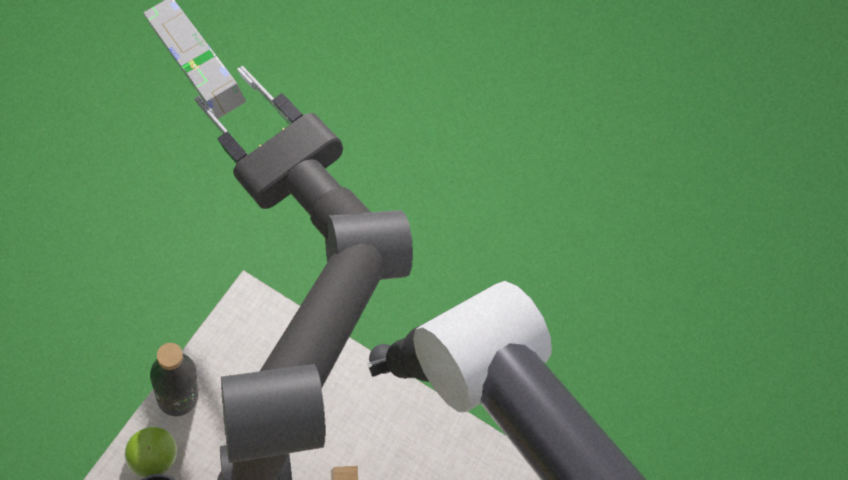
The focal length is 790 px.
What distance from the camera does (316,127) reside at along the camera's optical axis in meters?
0.92

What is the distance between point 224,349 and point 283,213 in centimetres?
113.4

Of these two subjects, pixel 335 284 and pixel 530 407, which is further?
pixel 335 284

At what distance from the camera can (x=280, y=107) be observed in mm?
955

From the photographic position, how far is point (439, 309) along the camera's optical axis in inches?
91.59

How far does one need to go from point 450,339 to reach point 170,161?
177.2 centimetres

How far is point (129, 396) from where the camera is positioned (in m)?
2.03

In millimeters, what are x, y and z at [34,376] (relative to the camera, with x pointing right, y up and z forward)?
(-982, -344, 1992)

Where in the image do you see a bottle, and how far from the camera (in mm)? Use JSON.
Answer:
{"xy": [174, 380], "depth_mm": 1029}

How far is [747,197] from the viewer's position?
2.77 meters

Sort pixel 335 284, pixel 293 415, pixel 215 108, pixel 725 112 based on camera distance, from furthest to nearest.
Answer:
pixel 725 112, pixel 215 108, pixel 335 284, pixel 293 415

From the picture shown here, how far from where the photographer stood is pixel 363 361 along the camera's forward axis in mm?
1276

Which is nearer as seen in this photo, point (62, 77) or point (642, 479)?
point (642, 479)

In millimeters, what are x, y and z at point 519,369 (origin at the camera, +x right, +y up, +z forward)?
(90, -122, 744)

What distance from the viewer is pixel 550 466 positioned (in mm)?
699

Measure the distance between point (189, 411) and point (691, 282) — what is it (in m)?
1.86

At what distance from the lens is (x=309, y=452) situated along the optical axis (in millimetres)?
1199

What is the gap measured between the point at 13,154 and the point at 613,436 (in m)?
1.89
